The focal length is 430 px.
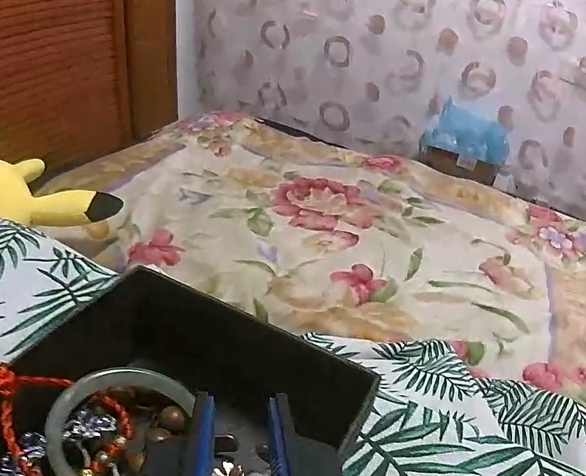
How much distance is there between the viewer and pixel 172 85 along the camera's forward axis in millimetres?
2187

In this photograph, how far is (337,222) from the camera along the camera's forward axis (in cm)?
95.3

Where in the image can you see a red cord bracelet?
(16,403)

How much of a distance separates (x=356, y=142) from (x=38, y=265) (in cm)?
186.3

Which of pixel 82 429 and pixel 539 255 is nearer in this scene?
pixel 82 429

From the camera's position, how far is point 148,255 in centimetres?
74.0

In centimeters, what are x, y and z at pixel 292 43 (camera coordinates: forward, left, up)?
(190.2, -2.1, 93.7)

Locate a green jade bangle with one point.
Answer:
(106, 383)

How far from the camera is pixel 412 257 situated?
864 mm

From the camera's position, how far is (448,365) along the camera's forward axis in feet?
1.69

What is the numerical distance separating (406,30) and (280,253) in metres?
1.39

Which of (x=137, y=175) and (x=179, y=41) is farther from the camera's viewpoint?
(x=179, y=41)

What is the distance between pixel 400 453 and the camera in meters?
0.18

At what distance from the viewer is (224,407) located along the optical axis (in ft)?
0.63

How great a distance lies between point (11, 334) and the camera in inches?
8.78

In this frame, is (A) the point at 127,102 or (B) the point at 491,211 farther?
(A) the point at 127,102

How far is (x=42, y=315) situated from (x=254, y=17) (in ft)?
6.62

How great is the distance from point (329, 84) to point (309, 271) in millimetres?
1409

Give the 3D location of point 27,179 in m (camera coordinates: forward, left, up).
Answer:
(0.754, 0.538, 0.139)
